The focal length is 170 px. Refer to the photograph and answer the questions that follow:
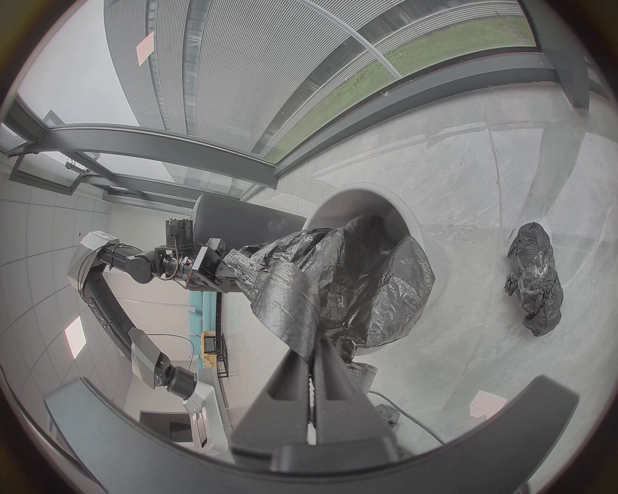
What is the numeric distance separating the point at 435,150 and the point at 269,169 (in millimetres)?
1025

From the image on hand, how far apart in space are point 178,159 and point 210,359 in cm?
314.1

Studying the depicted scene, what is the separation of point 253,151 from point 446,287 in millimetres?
1139

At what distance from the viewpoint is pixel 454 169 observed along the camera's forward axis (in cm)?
26.8

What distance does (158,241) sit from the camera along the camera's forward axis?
8.960 feet

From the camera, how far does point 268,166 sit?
1.079 meters

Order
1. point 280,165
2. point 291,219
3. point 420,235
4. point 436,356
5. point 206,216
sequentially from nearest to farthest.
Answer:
point 420,235 < point 436,356 < point 206,216 < point 291,219 < point 280,165

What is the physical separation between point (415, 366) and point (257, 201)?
167.3 centimetres

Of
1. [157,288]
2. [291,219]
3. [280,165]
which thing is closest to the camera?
[291,219]

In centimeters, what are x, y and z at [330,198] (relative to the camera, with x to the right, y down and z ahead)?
(3.4, -7.7, 25.4)

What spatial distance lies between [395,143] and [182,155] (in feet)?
3.671

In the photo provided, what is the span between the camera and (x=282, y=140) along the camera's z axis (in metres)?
0.786

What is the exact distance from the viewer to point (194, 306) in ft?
11.321

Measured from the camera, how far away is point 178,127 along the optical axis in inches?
25.63

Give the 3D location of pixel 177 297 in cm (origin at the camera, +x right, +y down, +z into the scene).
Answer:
(-322.1, 120.3, 334.9)

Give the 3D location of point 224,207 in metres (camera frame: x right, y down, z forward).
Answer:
(-0.239, -0.114, 0.437)

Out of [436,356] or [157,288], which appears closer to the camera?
[436,356]

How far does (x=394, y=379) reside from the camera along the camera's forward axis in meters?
0.317

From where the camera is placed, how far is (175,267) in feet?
0.878

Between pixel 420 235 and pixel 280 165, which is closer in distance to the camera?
pixel 420 235

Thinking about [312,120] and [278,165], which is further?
[278,165]

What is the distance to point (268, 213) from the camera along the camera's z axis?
525mm

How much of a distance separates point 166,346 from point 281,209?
4.806 meters
